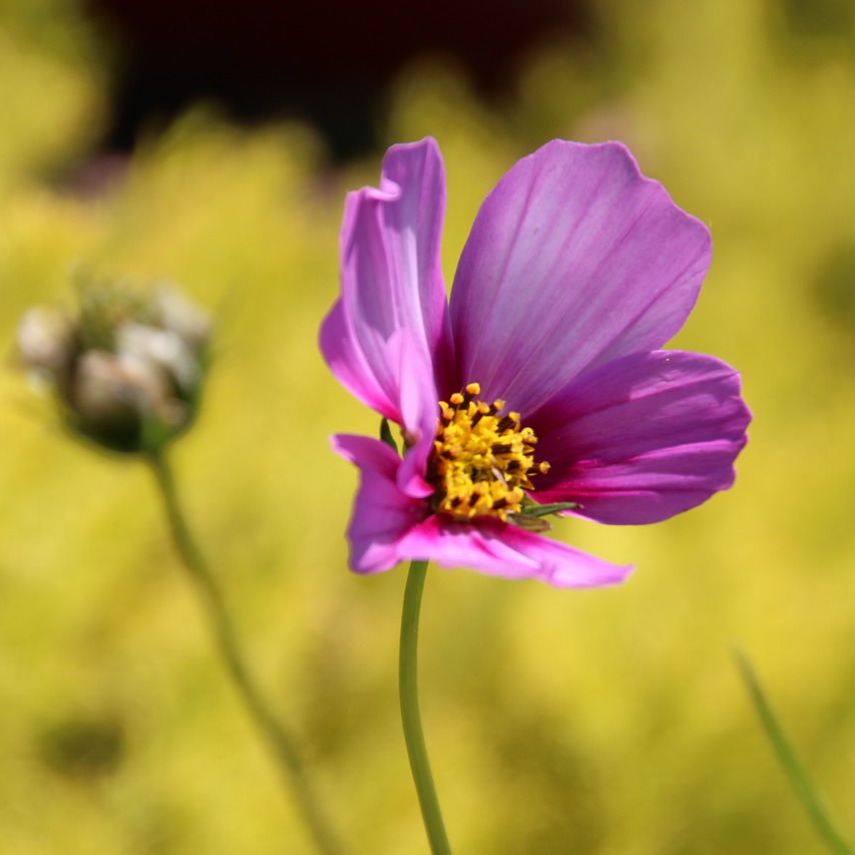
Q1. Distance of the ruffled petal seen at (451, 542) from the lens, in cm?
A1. Approximately 22.1 cm

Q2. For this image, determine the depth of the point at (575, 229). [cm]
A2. Approximately 23.5 cm

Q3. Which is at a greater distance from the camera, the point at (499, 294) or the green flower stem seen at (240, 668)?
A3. The green flower stem seen at (240, 668)

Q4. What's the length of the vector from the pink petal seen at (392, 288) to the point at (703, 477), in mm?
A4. Approximately 49 mm

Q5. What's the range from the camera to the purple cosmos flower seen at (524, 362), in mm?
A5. Approximately 249 mm

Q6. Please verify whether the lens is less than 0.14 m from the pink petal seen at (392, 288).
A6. No

